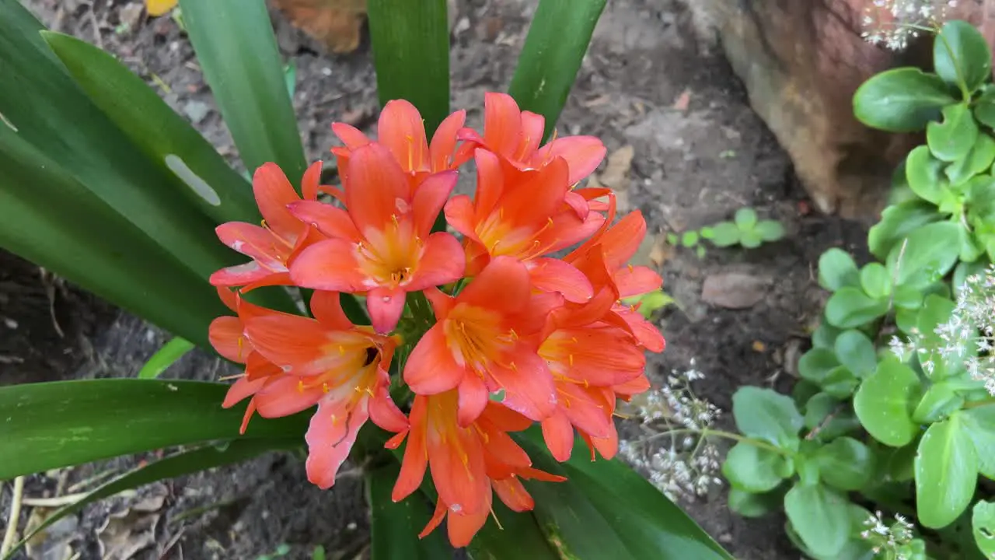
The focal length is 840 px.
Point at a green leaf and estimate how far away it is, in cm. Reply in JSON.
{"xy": [157, 131], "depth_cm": 41.1}
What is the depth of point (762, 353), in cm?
65.0
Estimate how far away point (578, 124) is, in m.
0.743
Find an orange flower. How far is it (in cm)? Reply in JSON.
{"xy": [322, 379], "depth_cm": 36.9}
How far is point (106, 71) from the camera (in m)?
0.387
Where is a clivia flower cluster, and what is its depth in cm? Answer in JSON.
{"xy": [445, 305], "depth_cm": 34.2}
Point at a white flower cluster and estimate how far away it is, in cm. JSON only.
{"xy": [678, 438], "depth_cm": 62.1}
